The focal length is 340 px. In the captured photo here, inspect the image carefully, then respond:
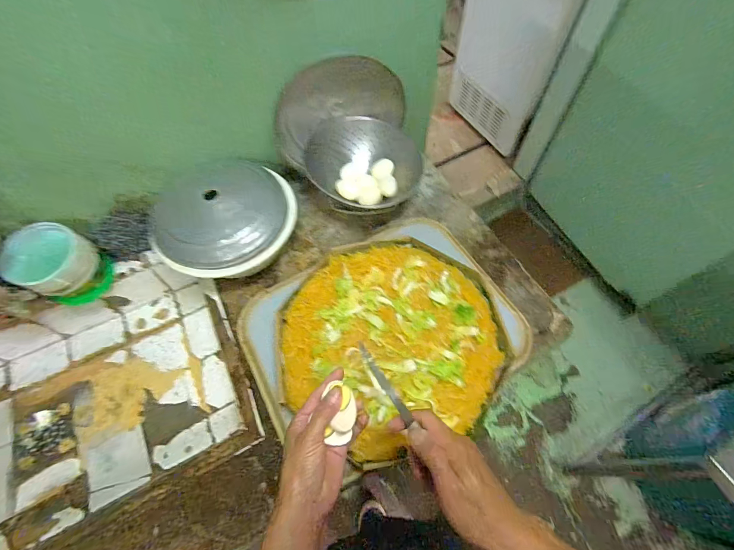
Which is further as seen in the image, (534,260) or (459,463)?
(534,260)

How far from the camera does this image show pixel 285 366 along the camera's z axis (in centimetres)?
52.8

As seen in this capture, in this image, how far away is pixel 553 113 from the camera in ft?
4.33

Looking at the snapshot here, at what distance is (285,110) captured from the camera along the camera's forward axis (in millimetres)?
653

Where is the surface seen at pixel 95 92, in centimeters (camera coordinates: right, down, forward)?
(-43.3, -29.2, 55.3)

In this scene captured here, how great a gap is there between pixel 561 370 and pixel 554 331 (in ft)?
2.80

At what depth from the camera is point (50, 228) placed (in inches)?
22.99

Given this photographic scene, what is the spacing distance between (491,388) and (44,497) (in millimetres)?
774

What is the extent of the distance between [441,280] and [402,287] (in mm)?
70

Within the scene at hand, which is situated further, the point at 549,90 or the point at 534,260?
the point at 534,260

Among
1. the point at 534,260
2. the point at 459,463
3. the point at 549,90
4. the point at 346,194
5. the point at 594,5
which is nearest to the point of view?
the point at 459,463

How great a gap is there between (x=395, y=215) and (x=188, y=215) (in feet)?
1.28

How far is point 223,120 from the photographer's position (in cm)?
59.8

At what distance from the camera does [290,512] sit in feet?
1.08

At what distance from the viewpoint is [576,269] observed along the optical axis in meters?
1.43

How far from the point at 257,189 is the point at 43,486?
63.5 cm

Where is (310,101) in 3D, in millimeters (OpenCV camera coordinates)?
(-110, -339, 667)

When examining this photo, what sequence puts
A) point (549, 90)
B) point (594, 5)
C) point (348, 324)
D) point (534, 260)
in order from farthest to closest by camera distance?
point (534, 260), point (549, 90), point (594, 5), point (348, 324)

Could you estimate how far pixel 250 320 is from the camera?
603 millimetres

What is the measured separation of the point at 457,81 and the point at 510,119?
0.35 m

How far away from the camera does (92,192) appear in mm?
618

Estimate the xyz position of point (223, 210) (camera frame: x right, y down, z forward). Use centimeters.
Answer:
(-24.7, -11.1, 59.1)
